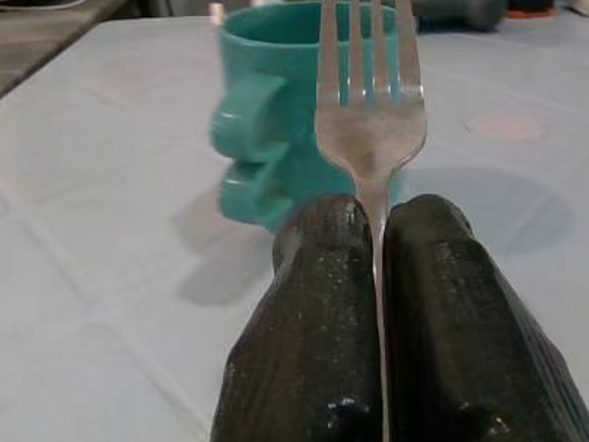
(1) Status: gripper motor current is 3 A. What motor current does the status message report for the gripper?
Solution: 3 A
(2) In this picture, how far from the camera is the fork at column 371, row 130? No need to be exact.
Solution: Somewhere near 5 in.
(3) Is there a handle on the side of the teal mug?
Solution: Yes, there is.
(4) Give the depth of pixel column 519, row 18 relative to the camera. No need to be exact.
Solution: Pixel column 519, row 18 sits about 23 in away.
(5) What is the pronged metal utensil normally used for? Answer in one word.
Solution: Eating
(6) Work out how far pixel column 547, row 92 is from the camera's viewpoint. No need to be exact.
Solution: The camera is 16 in from pixel column 547, row 92.
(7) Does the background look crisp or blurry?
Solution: Blurry
